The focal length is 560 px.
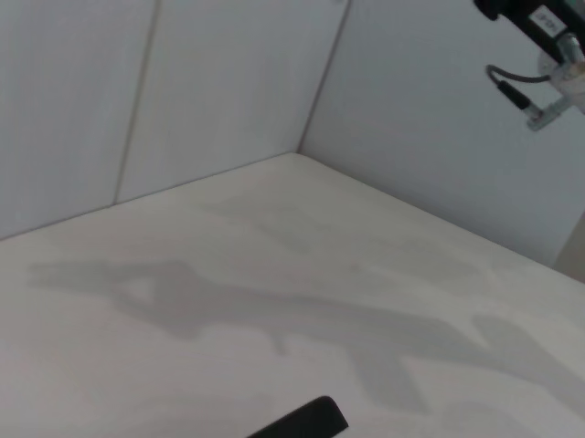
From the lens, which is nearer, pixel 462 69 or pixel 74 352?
pixel 74 352

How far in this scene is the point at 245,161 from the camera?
0.69m

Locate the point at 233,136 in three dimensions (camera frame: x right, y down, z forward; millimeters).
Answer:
(-59, -96, 624)

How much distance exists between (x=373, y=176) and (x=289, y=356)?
44.4 cm

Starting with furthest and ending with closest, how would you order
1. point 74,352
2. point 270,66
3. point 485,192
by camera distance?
point 485,192 > point 270,66 > point 74,352

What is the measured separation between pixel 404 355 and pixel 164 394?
0.20 meters

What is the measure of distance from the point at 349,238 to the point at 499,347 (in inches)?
7.24

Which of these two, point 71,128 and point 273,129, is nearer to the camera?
point 71,128

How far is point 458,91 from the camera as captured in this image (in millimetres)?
710

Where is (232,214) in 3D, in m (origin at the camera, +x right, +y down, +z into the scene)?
(-0.054, -0.007, 0.559)

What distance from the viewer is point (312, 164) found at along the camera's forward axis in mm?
786

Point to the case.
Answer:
(306,422)

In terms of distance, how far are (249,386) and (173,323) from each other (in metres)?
0.07

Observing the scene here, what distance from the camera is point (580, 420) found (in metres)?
0.43

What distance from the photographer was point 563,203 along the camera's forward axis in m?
0.70

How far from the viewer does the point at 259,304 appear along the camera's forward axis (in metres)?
0.43

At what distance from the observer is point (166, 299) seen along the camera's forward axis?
40.0cm

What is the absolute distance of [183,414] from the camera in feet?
1.02
